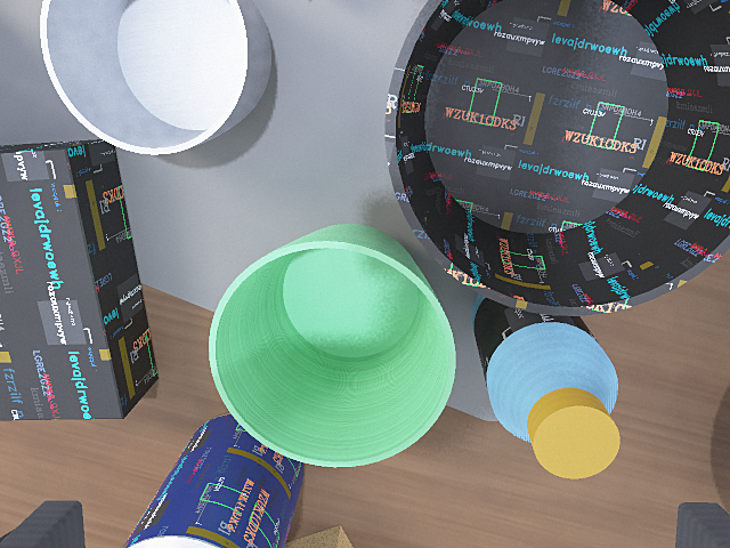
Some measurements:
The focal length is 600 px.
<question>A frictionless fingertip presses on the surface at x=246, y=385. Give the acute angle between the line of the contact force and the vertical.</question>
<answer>approximately 82°</answer>
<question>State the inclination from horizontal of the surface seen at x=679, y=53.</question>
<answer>approximately 74°</answer>
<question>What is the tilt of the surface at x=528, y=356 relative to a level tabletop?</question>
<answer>approximately 62°</answer>
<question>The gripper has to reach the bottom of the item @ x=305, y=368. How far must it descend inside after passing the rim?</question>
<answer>approximately 8 cm</answer>
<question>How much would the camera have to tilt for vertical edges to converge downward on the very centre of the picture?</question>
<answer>approximately 19°</answer>
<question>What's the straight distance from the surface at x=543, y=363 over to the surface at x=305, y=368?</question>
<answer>approximately 14 cm</answer>
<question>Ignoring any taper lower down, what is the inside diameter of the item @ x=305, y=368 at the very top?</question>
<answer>approximately 10 cm</answer>
